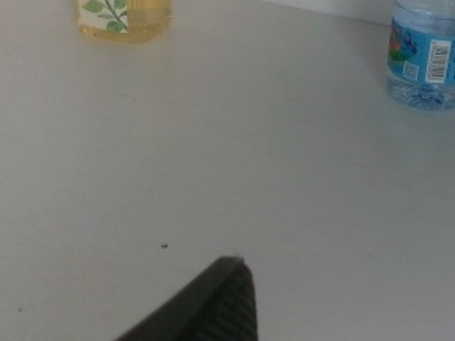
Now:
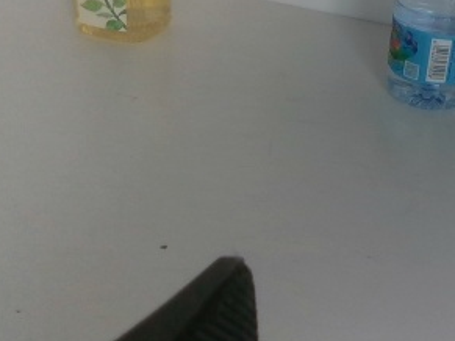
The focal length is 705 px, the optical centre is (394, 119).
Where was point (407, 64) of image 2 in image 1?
[406, 65]
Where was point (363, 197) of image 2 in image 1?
[362, 197]
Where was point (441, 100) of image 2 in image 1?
[440, 101]
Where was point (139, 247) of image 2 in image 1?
[140, 247]
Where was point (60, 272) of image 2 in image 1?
[61, 271]
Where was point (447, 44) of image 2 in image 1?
[447, 45]
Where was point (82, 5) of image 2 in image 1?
[83, 6]
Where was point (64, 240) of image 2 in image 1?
[66, 239]
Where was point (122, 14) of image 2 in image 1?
[123, 16]
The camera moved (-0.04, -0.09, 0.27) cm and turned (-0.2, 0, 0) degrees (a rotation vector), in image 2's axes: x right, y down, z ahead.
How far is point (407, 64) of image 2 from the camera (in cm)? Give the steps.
Match in image 1: (406, 65)
Lens distortion: small
Corrected for the turn = (406, 65) rotated by (0.2, 0, 0) degrees = (406, 63)
Parallax in x = 406 - 407 = -1 px, too small to triangulate
Depth by eye: about 50.6 cm
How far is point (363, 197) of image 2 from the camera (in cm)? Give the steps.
Match in image 1: (362, 197)
Lens distortion: small
Corrected for the turn = (362, 197) rotated by (0.2, 0, 0) degrees = (362, 195)
Parallax in y = 195 - 197 = -2 px, too small to triangulate
Depth by eye: about 41.6 cm
